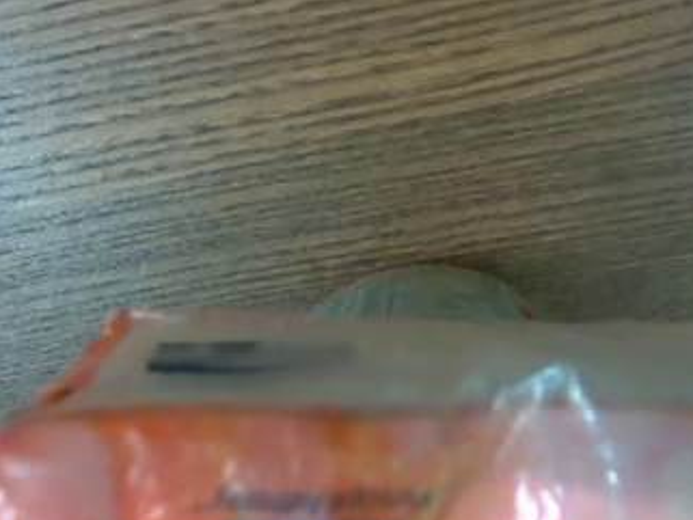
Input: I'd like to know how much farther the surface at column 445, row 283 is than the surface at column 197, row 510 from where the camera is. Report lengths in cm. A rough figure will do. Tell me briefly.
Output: Looks like 8 centimetres.
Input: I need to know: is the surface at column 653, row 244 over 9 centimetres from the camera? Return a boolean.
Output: true
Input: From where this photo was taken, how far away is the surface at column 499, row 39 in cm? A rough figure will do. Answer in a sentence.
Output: That's 14 centimetres.
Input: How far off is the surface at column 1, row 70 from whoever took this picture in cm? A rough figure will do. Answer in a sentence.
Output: I'd estimate 15 centimetres.
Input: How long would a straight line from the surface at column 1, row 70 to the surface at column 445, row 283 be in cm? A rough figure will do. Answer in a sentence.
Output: I get 10 centimetres.
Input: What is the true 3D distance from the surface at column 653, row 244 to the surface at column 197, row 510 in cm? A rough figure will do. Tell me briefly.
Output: Roughly 11 centimetres.
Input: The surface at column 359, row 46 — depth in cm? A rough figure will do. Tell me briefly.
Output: 14 centimetres, roughly.
